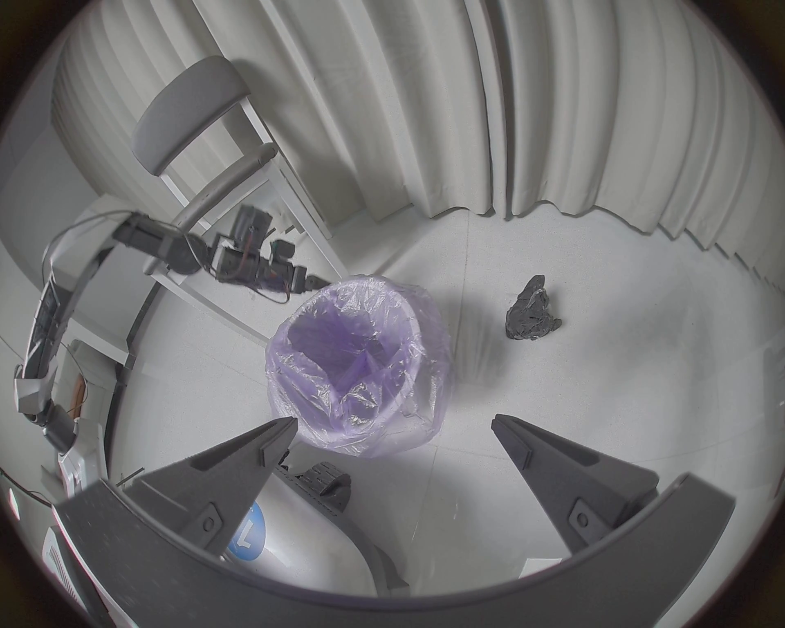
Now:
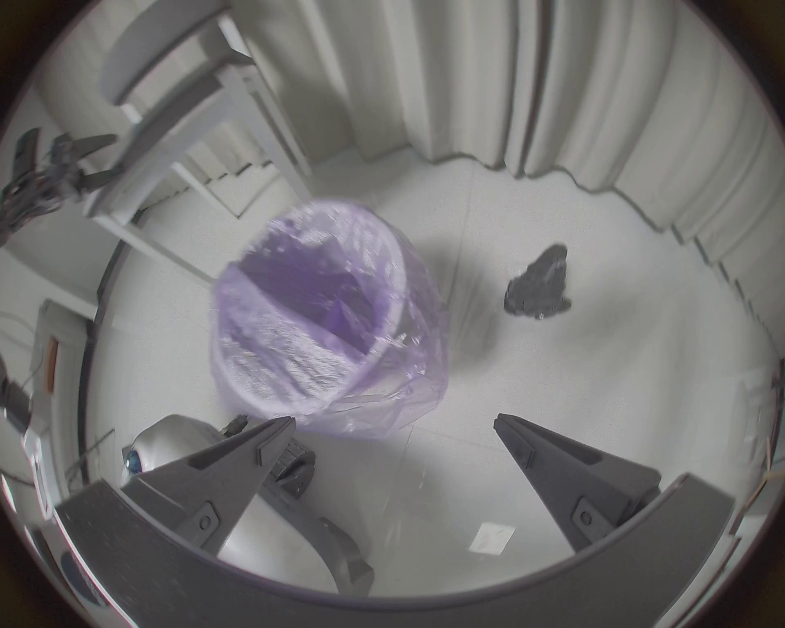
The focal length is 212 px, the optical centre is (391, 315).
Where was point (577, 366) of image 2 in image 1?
[581, 376]
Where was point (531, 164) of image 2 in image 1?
[516, 206]
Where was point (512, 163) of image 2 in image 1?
[500, 208]
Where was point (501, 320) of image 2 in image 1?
[506, 346]
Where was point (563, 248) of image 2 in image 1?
[541, 276]
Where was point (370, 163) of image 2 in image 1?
[380, 223]
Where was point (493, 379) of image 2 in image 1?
[504, 397]
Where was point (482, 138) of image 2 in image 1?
[471, 191]
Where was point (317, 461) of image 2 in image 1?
[352, 484]
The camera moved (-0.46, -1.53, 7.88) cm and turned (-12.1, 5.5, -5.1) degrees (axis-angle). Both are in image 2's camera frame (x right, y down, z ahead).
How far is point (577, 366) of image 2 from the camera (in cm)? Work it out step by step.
In image 1: (581, 376)
Lens distortion: too large to triangulate
Depth by eye: about 30.5 cm
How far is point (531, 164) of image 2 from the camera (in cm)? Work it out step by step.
In image 1: (516, 206)
Lens distortion: too large to triangulate
Depth by eye: about 41.0 cm
